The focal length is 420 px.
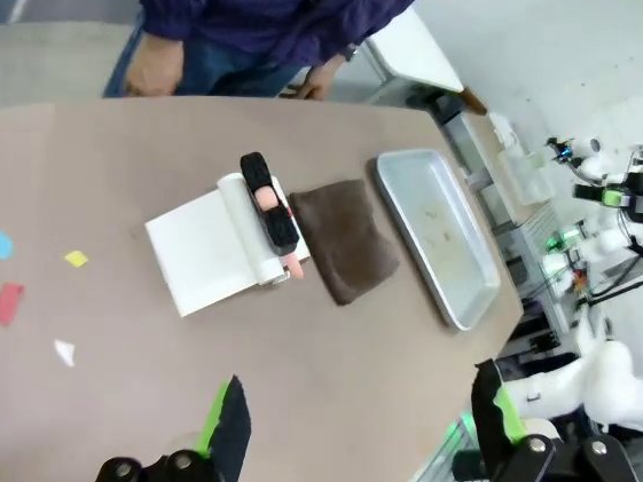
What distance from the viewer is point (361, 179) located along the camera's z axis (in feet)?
2.19

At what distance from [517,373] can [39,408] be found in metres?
2.56

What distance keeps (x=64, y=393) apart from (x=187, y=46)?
1.794 ft

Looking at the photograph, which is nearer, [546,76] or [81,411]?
[81,411]

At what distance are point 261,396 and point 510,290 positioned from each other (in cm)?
78.6

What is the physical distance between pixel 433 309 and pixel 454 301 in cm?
7.9

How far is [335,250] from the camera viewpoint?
1.877 feet

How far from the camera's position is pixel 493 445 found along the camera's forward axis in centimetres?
9.6

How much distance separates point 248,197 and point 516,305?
85.0cm

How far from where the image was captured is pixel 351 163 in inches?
27.58

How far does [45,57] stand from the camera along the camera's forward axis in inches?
46.67

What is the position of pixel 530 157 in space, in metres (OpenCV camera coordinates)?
(1.087, -0.441, 1.962)

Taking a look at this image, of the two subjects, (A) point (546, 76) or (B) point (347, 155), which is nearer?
(B) point (347, 155)

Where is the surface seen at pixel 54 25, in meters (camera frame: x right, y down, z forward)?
(-1.047, -0.850, 1.241)

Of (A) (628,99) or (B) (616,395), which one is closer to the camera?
(B) (616,395)

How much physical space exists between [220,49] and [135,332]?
18.67 inches

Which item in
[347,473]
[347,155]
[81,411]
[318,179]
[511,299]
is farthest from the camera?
[511,299]

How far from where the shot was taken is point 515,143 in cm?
232.2

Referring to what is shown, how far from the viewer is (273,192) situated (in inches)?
13.02

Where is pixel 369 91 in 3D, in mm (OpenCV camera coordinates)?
(169, -530, 1400)

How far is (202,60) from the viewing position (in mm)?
622

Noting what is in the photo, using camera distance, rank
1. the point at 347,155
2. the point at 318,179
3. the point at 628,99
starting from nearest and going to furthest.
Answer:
the point at 318,179, the point at 347,155, the point at 628,99

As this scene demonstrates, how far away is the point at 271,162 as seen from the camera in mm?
565
